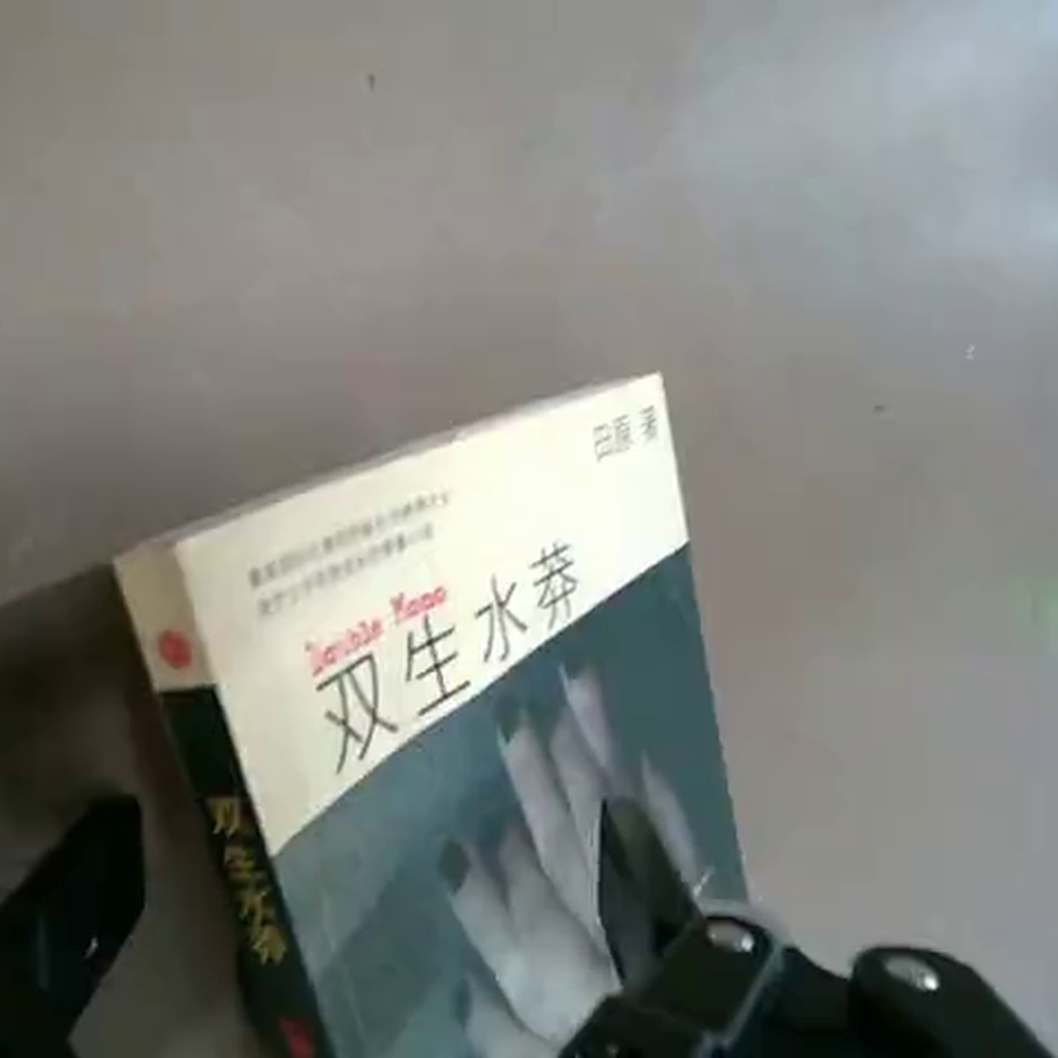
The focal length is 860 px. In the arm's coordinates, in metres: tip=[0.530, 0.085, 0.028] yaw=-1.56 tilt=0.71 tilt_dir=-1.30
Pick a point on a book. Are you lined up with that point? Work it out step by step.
Book: at (470, 730)
Spot straight below the gripper: (375, 818)
Gap right in the picture ≈ 0.023 m
Gap up in the picture ≈ 0.014 m
Picture right, in the arm's axes = (cos(yaw), sin(yaw)) = (cos(-1.56), sin(-1.56)) = (0.011, -1.000)
Picture up, in the arm's axes = (-sin(yaw), cos(yaw)) = (1.000, 0.011)
Move = gap right × picture right + gap up × picture up = 0.023 × (0.011, -1.000) + 0.014 × (1.000, 0.011) = (0.014, -0.023) m
Target = tip + move = (0.530, 0.085) + (0.014, -0.023) = (0.544, 0.062) m
Distance to move = √(0.014² + (-0.023)²) = 0.027 m
Lined up (within 0.02 m)? 0.027 ≥ 0.02, so no
